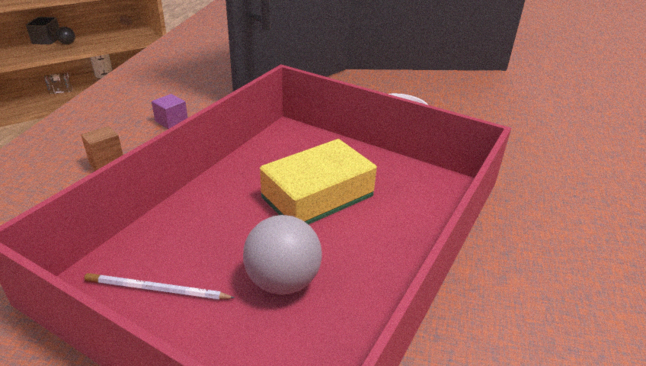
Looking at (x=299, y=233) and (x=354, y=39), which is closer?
(x=299, y=233)

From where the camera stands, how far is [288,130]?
0.663m

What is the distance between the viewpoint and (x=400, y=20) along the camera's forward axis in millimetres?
795

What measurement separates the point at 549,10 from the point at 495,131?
77.1cm

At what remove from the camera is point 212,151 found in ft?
1.899

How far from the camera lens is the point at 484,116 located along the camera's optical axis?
2.358 feet

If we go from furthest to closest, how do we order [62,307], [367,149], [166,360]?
[367,149] > [62,307] > [166,360]

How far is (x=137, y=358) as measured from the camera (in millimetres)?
327

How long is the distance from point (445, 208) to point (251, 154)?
0.787 ft

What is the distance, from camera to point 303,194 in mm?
483

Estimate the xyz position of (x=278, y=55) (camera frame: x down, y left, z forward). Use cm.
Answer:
(-18.2, 6.4, 71.6)

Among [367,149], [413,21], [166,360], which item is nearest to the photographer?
[166,360]

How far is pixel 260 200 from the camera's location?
0.539m

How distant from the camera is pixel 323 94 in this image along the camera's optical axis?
2.093 feet

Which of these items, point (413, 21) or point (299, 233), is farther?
point (413, 21)

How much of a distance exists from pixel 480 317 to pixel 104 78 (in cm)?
65.1

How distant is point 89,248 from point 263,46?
0.363m

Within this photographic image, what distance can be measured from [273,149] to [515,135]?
1.072 ft

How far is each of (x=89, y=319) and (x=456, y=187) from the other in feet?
1.304

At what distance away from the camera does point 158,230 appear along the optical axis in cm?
49.4

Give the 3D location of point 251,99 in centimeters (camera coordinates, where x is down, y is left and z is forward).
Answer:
(-10.2, 8.7, 61.4)

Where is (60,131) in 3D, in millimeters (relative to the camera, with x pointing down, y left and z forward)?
(-66, 339, 646)

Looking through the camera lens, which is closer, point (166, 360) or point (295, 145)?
point (166, 360)
